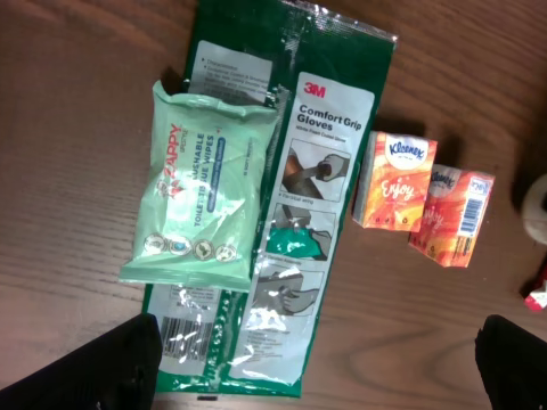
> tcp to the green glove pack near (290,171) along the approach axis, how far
17.9 cm
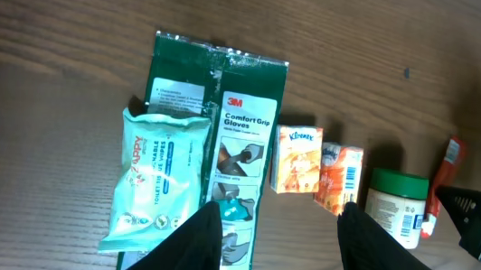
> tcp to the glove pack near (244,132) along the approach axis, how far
20.0 cm
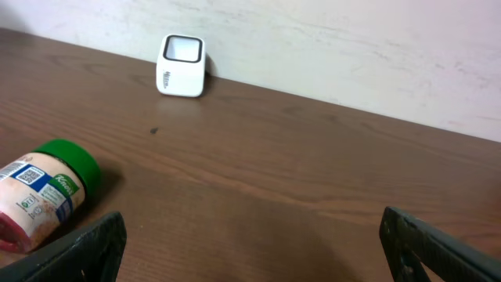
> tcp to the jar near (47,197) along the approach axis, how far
9.4 cm
